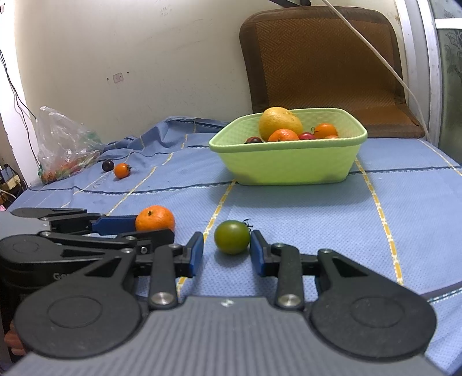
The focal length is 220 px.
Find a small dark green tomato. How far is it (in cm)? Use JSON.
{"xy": [232, 236], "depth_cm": 13.8}
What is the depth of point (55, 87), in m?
0.536
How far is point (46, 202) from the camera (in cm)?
36.8
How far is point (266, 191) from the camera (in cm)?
22.8
